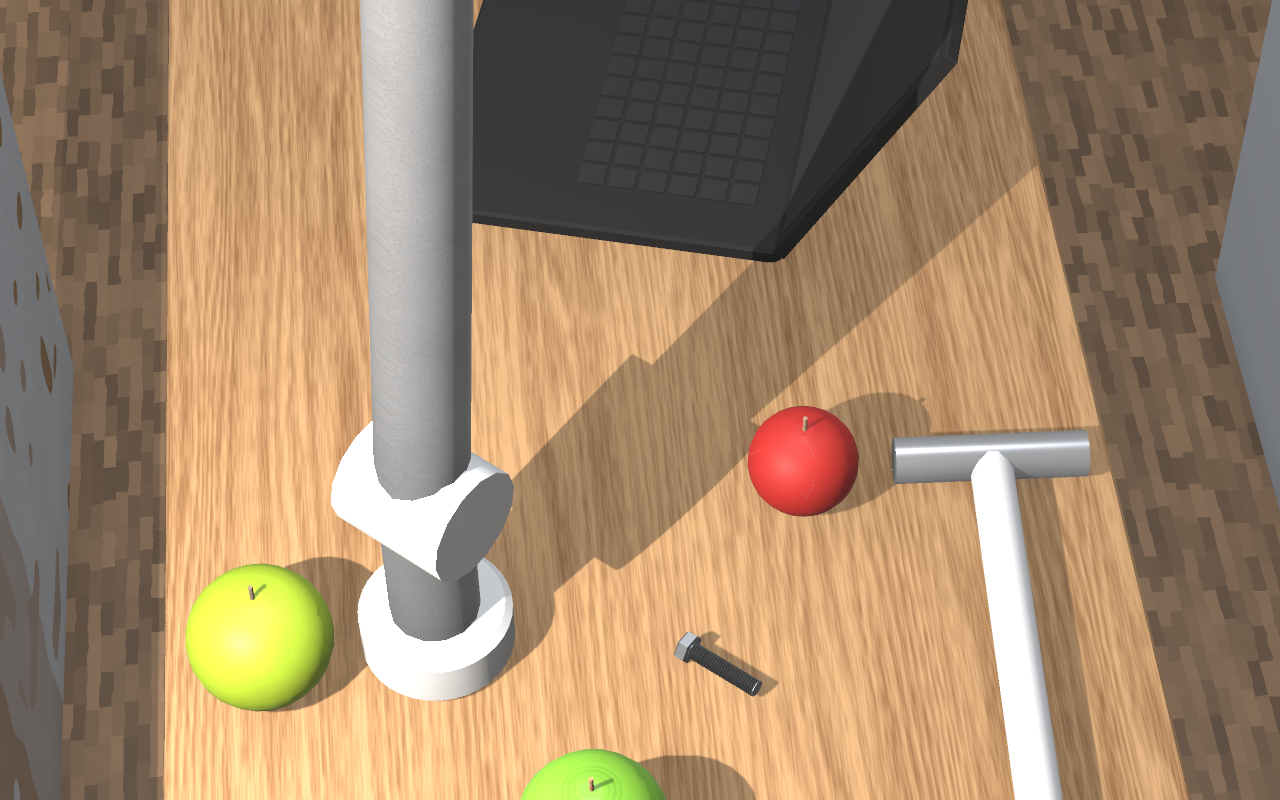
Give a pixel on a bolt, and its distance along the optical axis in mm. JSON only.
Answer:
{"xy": [715, 664], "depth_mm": 1657}

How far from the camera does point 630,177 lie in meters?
1.881

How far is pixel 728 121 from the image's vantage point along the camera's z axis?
6.266 ft

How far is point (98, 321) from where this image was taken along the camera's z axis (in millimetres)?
2722

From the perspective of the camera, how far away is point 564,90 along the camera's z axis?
193.0cm

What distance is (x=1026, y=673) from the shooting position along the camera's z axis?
5.364ft

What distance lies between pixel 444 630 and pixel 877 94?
1.357ft

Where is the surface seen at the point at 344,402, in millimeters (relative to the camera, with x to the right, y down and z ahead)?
(-173, 1, 1789)

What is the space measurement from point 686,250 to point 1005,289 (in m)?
0.194

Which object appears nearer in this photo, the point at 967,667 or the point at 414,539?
the point at 414,539

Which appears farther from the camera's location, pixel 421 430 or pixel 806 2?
pixel 806 2

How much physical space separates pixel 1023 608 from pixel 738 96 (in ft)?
1.403

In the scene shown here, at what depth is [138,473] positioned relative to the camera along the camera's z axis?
2.615 metres

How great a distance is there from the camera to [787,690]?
1.660 meters

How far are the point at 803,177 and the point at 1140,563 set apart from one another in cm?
80.9

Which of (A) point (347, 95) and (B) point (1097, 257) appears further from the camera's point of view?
(B) point (1097, 257)

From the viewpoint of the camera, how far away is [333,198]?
1891 mm

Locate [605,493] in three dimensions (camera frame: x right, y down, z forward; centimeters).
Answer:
(-2.0, 5.4, 174.5)
